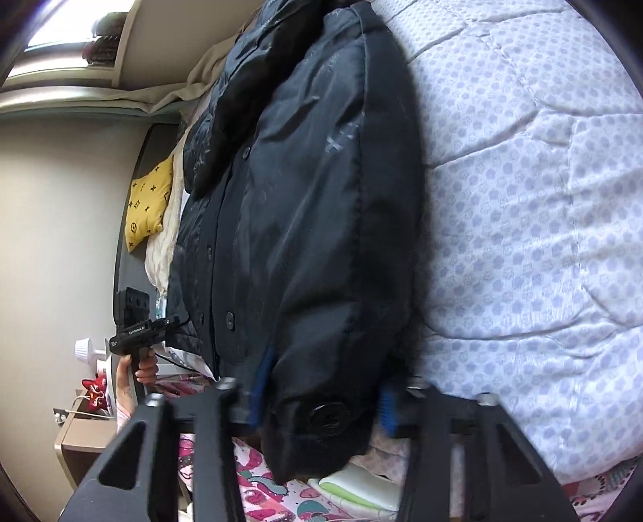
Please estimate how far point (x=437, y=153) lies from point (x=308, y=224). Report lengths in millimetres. approximately 65 mm
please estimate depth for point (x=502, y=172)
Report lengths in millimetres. approximately 67 mm
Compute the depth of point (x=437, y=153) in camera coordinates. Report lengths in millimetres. approximately 89 mm
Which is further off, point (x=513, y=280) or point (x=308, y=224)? point (x=308, y=224)
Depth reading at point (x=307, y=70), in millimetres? approximately 131 mm
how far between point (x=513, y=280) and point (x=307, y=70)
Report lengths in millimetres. approximately 177 mm
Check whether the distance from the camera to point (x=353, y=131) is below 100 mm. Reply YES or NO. YES
